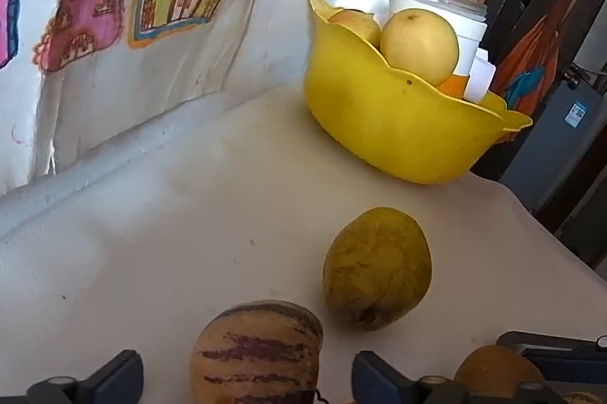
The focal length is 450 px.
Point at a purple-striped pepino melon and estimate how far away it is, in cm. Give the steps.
Pixel: (256, 369)
Opposite edges: (189, 359), (317, 378)
Span in the image = sqrt((317 - 189)^2 + (378 - 359)^2) = 129 px
Actual span: about 4.2 cm
Depth = focal length * actual span / span in the image = 450 * 4.2 / 129 = 14.7 cm
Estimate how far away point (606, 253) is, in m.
1.255
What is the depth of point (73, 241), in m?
0.196
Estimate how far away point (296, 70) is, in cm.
42.6
